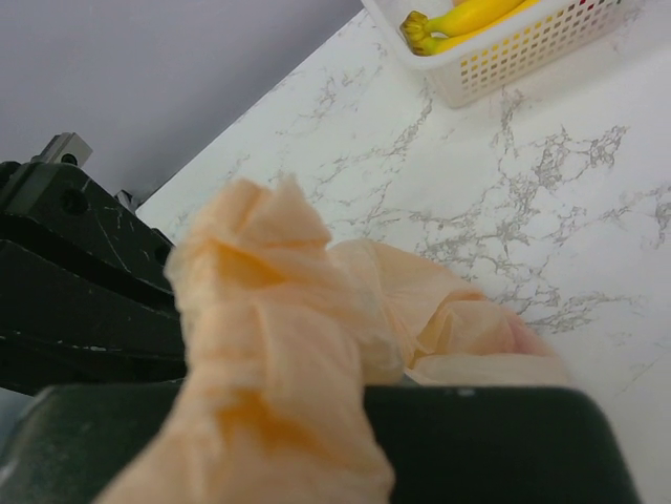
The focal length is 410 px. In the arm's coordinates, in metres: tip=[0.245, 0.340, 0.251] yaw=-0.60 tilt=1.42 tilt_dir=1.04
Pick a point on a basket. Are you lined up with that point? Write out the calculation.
Basket: pixel (553, 26)
Where the gripper would land if it went straight down: (443, 413)
Error right in the image ~ 0.166 m
Error up in the image ~ 0.327 m
Image right, in the arm's axes = (cos(yaw), sin(yaw)) = (cos(-0.60), sin(-0.60)) = (0.825, -0.565)
Image up, in the arm's axes = (-sin(yaw), cos(yaw)) = (0.565, 0.825)
Move = error right * image right + error up * image up = 0.166 * (0.825, -0.565) + 0.327 * (0.565, 0.825) = (0.322, 0.176) m
Goal = tip + move = (0.245, 0.340) + (0.322, 0.176) = (0.567, 0.516) m
Distance to move = sqrt(0.322**2 + 0.176**2) = 0.367 m
Lined up (within 0.02 m)? 0.367 >= 0.02, so no
